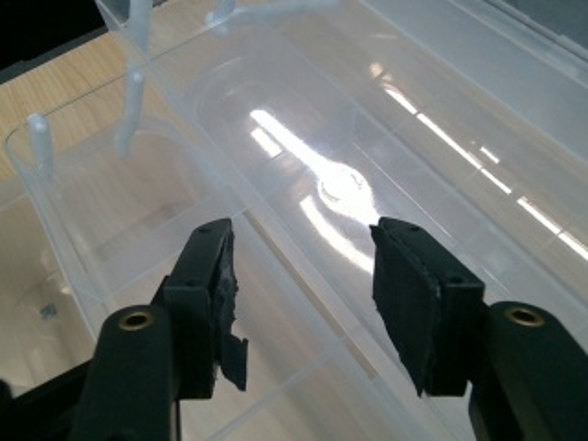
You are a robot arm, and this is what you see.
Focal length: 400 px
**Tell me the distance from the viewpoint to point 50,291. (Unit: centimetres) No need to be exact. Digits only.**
31

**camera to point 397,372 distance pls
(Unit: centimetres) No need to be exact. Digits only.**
28

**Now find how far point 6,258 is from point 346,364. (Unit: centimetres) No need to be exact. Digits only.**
30

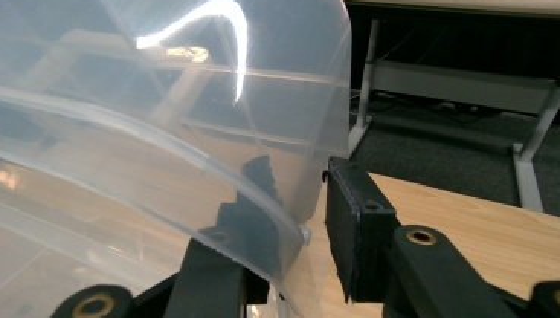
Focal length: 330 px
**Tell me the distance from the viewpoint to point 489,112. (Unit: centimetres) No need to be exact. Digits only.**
190

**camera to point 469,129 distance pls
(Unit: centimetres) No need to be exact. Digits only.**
182

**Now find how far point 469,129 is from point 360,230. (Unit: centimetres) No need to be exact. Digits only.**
202

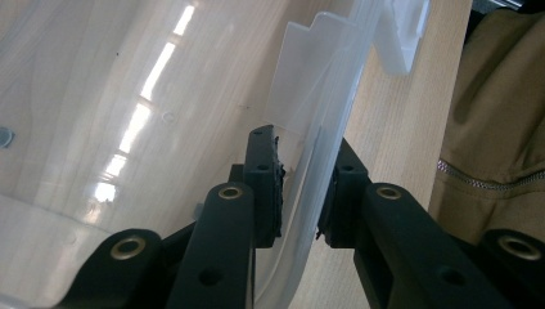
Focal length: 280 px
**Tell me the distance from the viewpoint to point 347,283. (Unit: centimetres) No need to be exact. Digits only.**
16

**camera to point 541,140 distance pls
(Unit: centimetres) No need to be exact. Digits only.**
18

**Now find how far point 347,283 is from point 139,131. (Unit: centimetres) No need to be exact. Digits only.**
15

